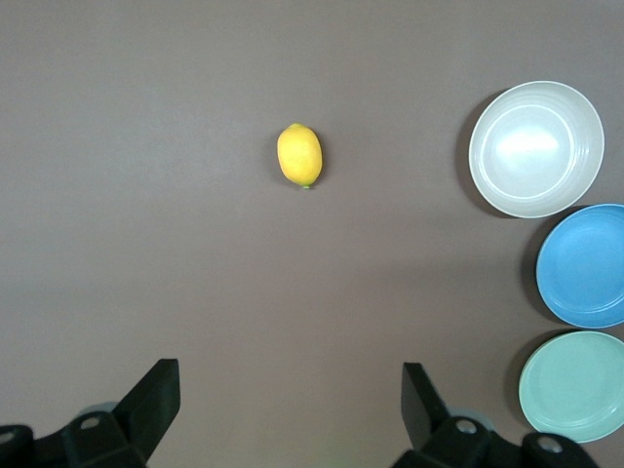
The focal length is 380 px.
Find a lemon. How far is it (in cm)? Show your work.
Position in the image: (299, 156)
Endpoints: (299, 124), (299, 183)
Apparent size = 183 - 124 = 59 px
Actual size ≈ 8.3 cm
Depth = focal length * actual size / apparent size = 380 * 8.3 / 59 = 53.5 cm
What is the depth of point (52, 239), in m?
0.604
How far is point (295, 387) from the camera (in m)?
0.642
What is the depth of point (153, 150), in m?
0.580
